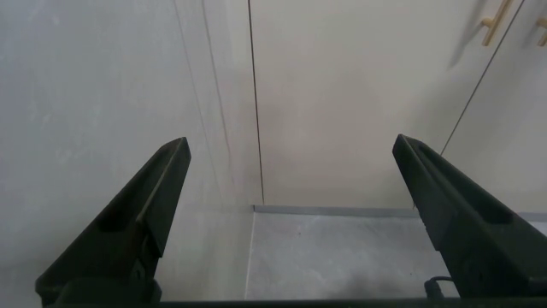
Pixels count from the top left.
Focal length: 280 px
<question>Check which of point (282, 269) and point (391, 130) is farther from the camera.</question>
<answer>It's point (282, 269).</answer>
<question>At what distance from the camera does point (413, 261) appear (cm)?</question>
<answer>About 71 centimetres from the camera.</answer>
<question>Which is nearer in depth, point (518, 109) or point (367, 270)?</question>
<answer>Point (518, 109) is the nearer one.</answer>
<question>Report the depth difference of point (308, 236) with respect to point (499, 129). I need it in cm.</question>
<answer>It's 26 centimetres deeper.</answer>
